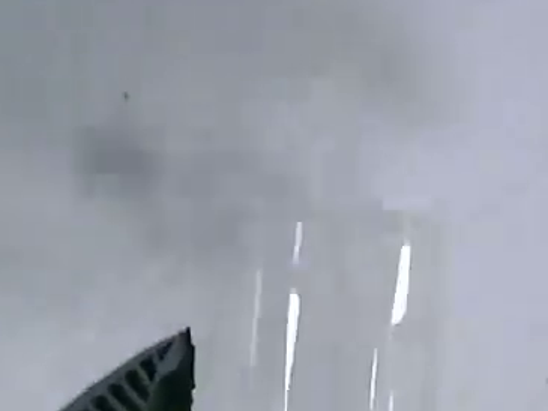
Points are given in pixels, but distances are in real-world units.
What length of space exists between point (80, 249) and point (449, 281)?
0.099 metres

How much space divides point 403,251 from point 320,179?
3.1 cm

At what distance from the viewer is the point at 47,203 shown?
0.159m

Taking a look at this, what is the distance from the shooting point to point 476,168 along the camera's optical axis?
0.188m

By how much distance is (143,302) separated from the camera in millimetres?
167

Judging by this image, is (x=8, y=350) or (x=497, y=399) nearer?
(x=8, y=350)

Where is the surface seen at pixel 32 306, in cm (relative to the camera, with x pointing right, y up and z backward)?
(-5.8, -2.4, -16.0)

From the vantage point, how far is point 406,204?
0.183 metres

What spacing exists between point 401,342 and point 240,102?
0.078 meters

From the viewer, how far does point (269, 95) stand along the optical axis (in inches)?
6.76

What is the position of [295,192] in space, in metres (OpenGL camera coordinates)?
(0.005, 0.003, -0.175)

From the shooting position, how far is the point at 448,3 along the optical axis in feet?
0.599

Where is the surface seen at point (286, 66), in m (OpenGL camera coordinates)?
(0.003, 0.035, -0.172)

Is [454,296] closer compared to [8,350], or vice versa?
[8,350]

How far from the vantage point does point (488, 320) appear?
0.192m

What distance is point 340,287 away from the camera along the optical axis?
0.591ft

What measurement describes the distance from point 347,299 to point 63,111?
3.42 inches

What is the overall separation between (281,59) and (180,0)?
0.028m

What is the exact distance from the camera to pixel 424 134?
183mm

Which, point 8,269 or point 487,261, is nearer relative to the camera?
point 8,269

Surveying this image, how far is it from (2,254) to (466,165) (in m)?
0.122
